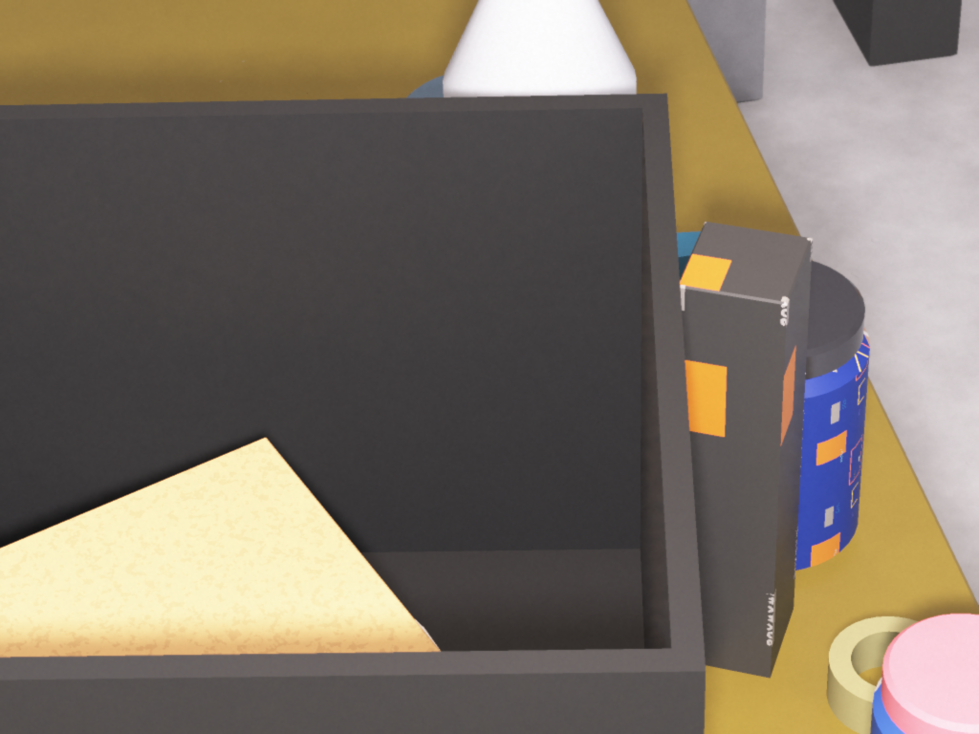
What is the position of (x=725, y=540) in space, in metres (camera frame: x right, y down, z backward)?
(0.089, 0.066, -1.078)

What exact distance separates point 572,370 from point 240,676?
32.9cm

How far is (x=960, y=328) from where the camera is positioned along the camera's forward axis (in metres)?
2.338

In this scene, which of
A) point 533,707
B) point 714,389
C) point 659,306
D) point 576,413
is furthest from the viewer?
point 576,413

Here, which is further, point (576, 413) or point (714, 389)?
point (576, 413)

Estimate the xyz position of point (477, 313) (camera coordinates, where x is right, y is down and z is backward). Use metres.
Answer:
(-0.005, -0.021, -1.098)

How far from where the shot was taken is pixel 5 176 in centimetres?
106.1

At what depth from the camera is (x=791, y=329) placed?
40.11 inches

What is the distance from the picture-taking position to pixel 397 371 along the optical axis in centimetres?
111.7

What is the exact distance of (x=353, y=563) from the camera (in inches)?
40.61

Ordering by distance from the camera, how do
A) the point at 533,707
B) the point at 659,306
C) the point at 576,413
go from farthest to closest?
1. the point at 576,413
2. the point at 659,306
3. the point at 533,707

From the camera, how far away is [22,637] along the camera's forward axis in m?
1.003

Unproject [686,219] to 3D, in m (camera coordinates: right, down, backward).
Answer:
(0.094, -0.071, -1.359)

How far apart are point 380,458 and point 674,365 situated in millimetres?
250

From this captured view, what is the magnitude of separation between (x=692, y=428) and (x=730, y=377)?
0.030 m

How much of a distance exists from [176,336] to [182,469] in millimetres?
68

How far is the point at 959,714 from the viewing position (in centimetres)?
96.2

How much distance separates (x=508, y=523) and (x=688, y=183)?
280mm

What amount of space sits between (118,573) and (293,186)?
158mm

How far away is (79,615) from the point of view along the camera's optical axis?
3.318 ft

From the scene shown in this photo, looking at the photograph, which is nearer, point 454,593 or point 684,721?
point 684,721

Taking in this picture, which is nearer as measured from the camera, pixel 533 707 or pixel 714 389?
pixel 533 707

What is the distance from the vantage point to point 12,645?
3.282ft
